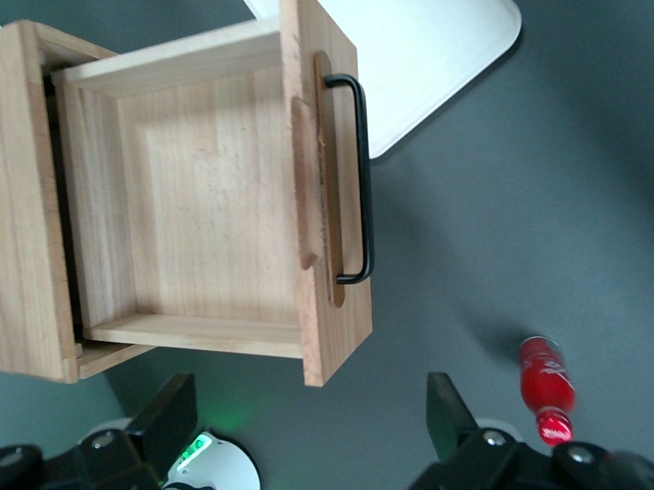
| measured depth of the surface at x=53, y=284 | 0.368 meters |
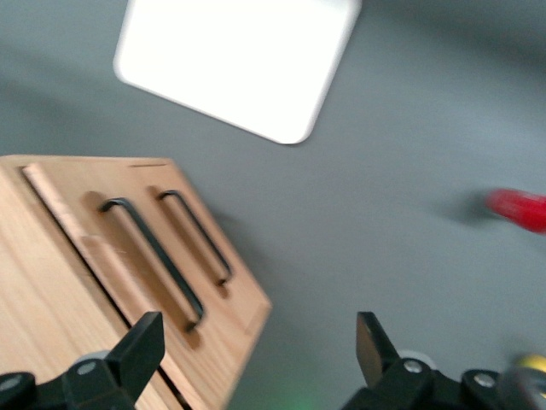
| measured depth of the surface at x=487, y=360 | 0.577 meters |
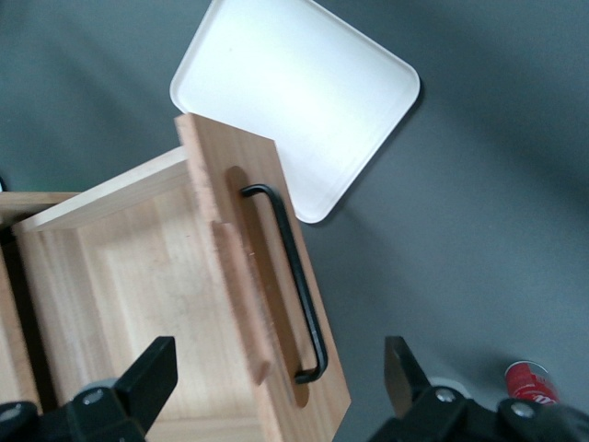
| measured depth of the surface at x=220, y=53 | 0.604 meters |
